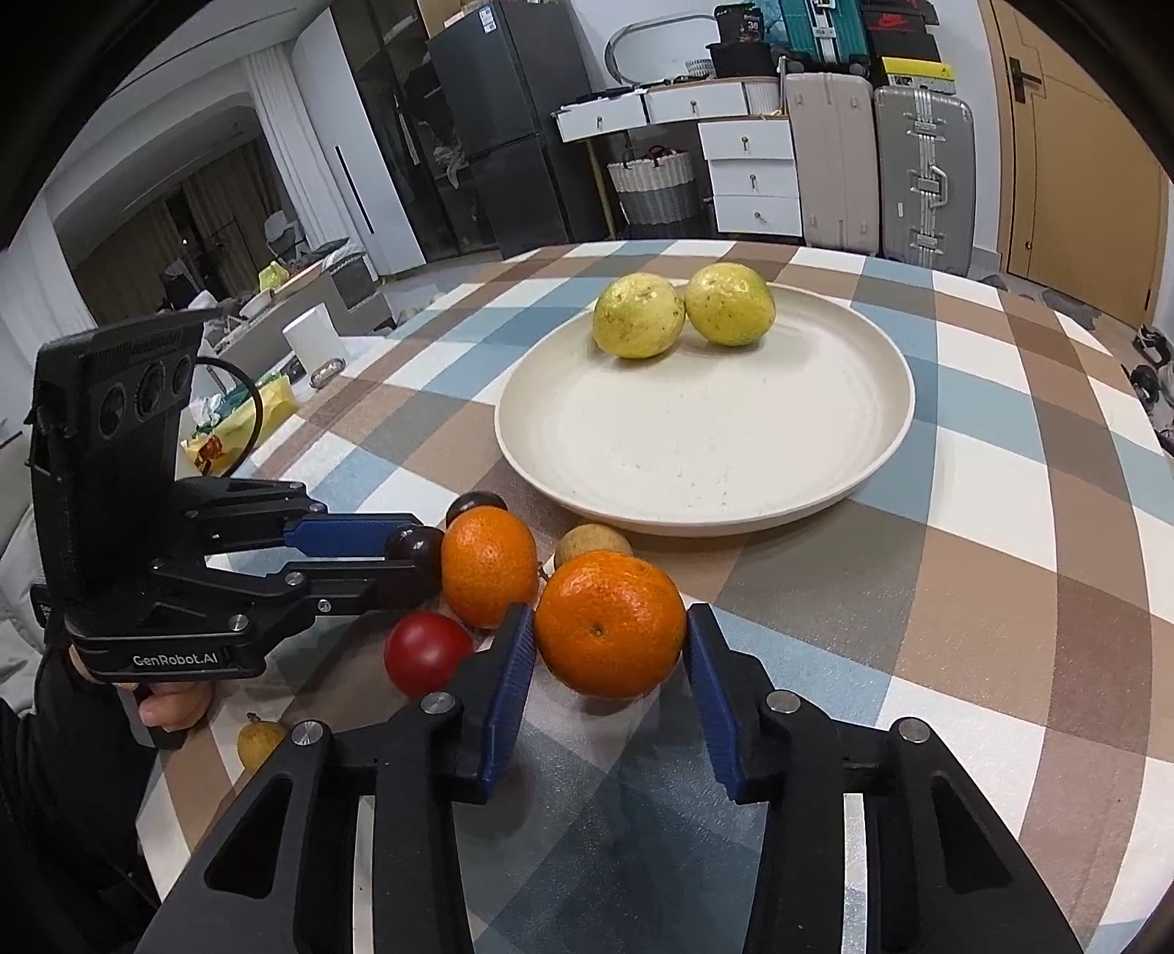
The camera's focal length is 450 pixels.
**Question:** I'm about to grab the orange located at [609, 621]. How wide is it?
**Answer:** The span of the orange located at [609, 621] from edge to edge is 3.9cm.

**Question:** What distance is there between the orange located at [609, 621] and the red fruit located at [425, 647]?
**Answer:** Straight-line distance, the orange located at [609, 621] to the red fruit located at [425, 647]: 6.3cm.

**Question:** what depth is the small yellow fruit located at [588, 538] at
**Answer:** From the lens, the small yellow fruit located at [588, 538] is about 14.5cm away.

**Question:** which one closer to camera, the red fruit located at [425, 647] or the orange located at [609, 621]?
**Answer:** From the camera's viewpoint, the closer of the red fruit located at [425, 647] and the orange located at [609, 621] is the orange.

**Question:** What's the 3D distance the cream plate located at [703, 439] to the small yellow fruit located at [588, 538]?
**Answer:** Straight-line distance, the cream plate located at [703, 439] to the small yellow fruit located at [588, 538]: 8.1cm.

